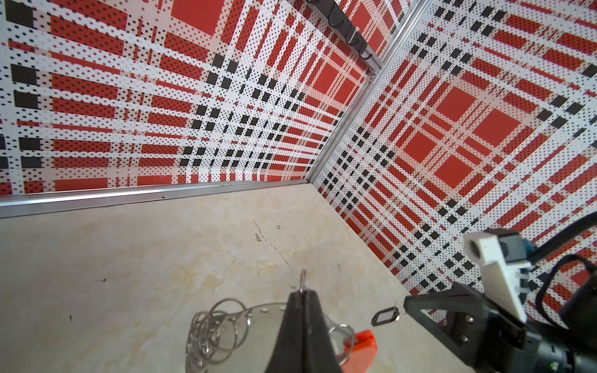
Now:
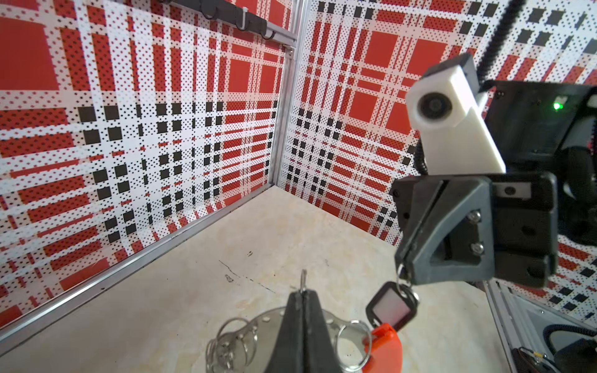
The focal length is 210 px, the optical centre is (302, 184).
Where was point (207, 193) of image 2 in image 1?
[258, 163]
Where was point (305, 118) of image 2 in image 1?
[362, 137]
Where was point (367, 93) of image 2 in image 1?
[428, 137]
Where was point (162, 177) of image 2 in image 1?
[236, 133]
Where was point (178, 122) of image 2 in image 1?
[268, 95]
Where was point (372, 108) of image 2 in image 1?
[428, 152]
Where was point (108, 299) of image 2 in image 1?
[168, 206]
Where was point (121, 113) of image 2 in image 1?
[237, 70]
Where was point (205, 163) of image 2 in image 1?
[269, 137]
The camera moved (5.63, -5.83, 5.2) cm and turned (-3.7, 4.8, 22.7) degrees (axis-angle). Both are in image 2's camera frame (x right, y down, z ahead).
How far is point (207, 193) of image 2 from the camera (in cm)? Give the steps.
In image 1: (258, 163)
Lens distortion: small
Without the rotation = (258, 163) rotated by (3.7, -4.8, -22.7) degrees = (232, 172)
Parallax in x = 232 − 207 = 25 px
Pixels from centre = 232 − 302 = -70 px
Depth = (focal length × move right − pixels from centre × move ahead) ÷ parallax = (210 × 5.63 − (-70) × 5.2) ÷ 25 = (1182.3 − (-364)) ÷ 25 = 1546.3 ÷ 25 = 61.9 cm
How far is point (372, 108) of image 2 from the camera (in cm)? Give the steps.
In image 1: (428, 152)
Lens distortion: small
Without the rotation = (428, 152) rotated by (3.7, -4.8, -22.7) degrees = (384, 98)
Parallax in x = 384 − 372 = 12 px
Pixels from centre = 384 − 302 = 82 px
Depth = (focal length × move right − pixels from centre × move ahead) ÷ parallax = (210 × 5.63 − 82 × 5.2) ÷ 12 = (1182.3 − 426.4) ÷ 12 = 755.9 ÷ 12 = 63.0 cm
